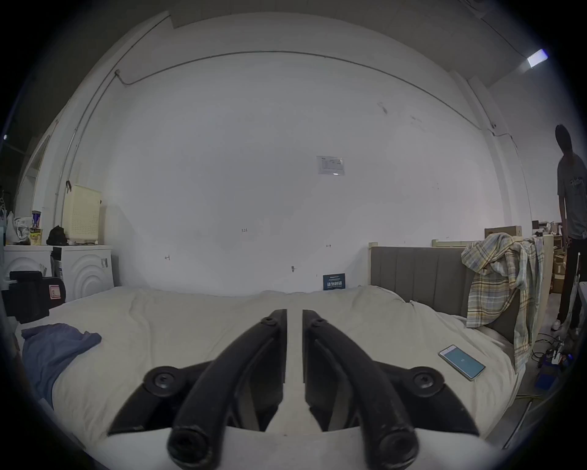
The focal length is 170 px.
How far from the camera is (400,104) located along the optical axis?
4.842 feet

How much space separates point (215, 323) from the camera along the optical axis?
653mm

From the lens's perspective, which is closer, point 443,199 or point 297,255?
point 297,255

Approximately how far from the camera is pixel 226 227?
119.8 centimetres

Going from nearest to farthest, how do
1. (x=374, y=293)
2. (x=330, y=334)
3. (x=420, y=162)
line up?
(x=330, y=334)
(x=374, y=293)
(x=420, y=162)

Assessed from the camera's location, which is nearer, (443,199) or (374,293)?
(374,293)

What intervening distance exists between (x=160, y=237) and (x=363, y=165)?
1.800m

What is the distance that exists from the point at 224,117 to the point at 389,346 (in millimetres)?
1858

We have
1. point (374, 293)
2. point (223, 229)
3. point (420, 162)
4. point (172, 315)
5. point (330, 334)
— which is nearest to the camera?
point (330, 334)

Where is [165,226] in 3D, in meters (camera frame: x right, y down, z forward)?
(-1.019, -0.068, 1.141)

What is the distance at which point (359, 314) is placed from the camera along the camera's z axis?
0.706 m

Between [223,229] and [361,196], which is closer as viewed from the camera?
[223,229]

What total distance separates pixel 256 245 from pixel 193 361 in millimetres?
892

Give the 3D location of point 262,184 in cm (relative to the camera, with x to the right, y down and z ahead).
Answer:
(-23.2, -37.3, 124.5)

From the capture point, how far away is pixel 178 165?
117.5 centimetres

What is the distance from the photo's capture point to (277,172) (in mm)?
1263

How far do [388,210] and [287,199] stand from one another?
862 mm

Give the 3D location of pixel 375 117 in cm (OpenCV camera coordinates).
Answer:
(85.3, -121.6, 140.7)

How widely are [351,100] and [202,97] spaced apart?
152.5cm

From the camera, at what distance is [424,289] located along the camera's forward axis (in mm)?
640

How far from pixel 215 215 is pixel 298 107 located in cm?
120.3

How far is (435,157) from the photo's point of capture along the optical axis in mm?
1479

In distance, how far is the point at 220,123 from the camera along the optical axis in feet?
4.039
